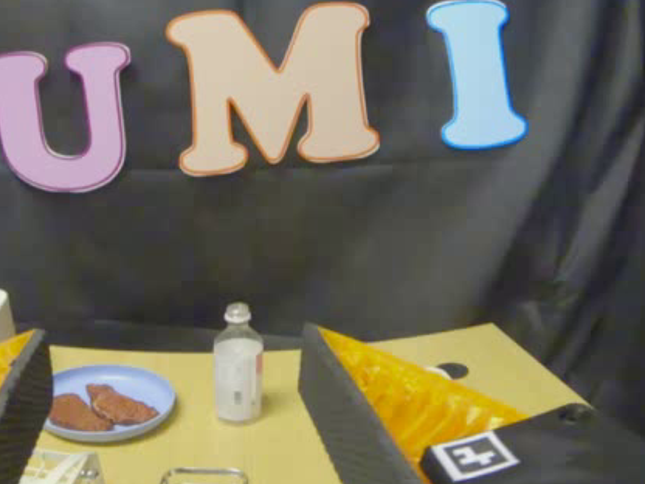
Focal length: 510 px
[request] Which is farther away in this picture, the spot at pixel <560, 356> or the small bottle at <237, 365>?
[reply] the spot at pixel <560, 356>
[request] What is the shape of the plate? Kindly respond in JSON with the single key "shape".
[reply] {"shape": "round"}
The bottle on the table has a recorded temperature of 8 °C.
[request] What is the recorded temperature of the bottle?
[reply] The recorded temperature of the bottle is 8 °C.
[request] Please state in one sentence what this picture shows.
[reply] The picture shows a gripper's view of a tabletop holding a plate of food and a bottle, with large colourful letters on a dark backdrop behind it.
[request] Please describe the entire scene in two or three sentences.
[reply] A yellowish tabletop stands before a black cloth backdrop, on which the large letters U, M and I appear in purple, tan and blue. On the table are a light blue plate bearing two brown pieces that resemble meat and a whitish bottle with a pale cap. Black gripper fingers with orange inner surfaces extend into the view, and a black-and-white square marker is visible at the lower right.
